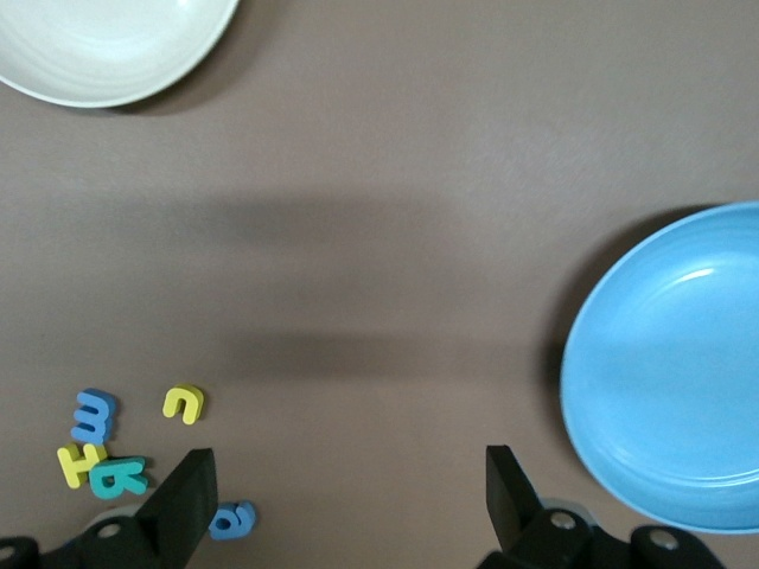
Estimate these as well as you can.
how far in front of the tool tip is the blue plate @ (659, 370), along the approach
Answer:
Looks like 11.4cm.
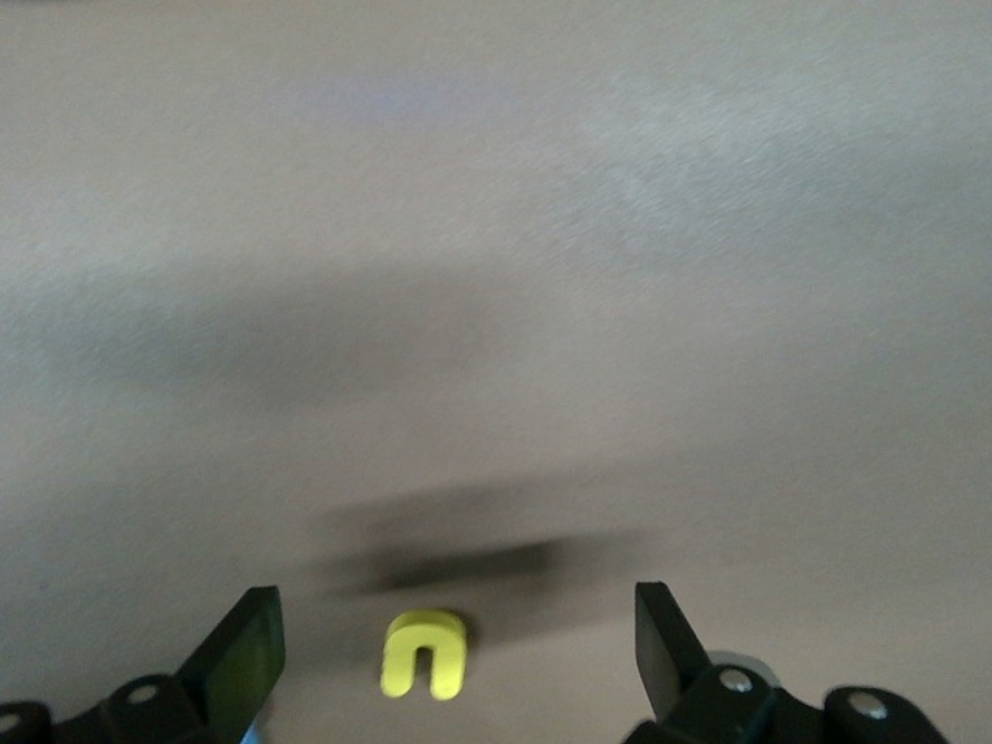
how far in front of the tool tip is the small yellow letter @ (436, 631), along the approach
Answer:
Looks like 0.8cm.
